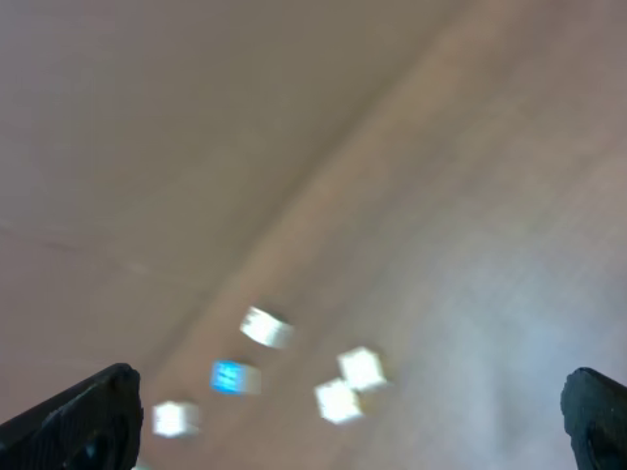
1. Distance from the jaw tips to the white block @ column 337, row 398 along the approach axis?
That'd be 228 mm.
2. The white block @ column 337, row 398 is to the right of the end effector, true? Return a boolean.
False
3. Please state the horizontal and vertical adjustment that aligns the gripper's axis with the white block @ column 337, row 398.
It's 25 mm to the left and 239 mm down.
